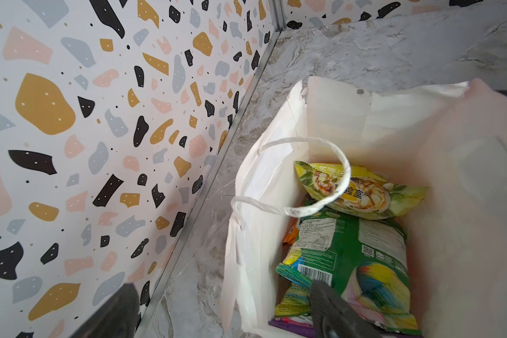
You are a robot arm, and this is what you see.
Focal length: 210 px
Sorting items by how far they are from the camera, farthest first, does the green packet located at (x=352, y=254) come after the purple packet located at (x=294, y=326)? no
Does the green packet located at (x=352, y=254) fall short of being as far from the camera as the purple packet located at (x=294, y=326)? no
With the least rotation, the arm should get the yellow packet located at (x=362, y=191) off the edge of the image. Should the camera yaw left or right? left
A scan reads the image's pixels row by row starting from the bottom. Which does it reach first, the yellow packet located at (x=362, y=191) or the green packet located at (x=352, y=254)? the green packet
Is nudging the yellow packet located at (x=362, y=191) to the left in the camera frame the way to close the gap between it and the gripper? yes
